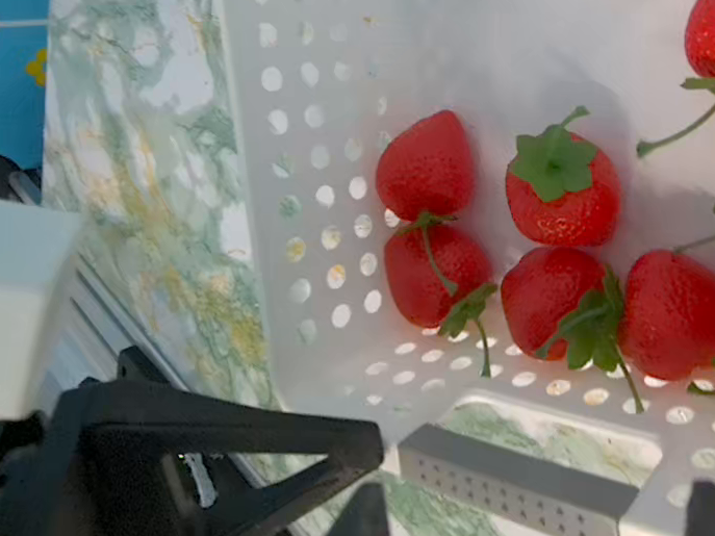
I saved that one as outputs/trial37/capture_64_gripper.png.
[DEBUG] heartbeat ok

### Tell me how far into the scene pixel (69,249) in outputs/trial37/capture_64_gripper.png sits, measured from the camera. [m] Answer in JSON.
{"estimate_m": 0.159}

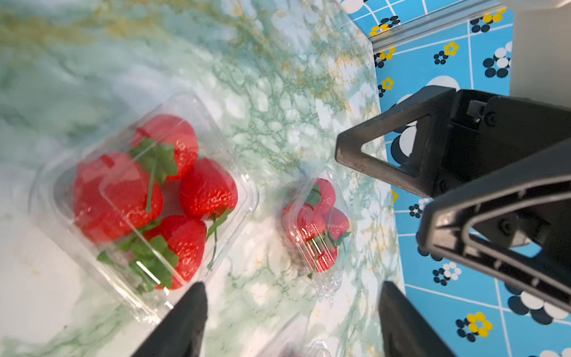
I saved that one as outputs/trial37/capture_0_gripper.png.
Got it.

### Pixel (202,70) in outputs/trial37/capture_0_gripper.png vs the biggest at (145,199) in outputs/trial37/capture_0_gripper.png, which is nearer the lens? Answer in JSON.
{"estimate": "biggest at (145,199) in outputs/trial37/capture_0_gripper.png"}

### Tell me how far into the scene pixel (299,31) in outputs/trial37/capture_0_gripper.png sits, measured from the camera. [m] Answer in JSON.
{"estimate_m": 0.374}

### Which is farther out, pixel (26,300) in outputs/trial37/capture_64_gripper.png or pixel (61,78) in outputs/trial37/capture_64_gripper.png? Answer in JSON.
{"estimate": "pixel (61,78) in outputs/trial37/capture_64_gripper.png"}

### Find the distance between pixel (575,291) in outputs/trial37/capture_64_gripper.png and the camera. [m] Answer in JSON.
{"estimate_m": 0.236}

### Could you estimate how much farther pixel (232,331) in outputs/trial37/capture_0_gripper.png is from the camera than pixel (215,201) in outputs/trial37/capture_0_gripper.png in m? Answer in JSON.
{"estimate_m": 0.048}

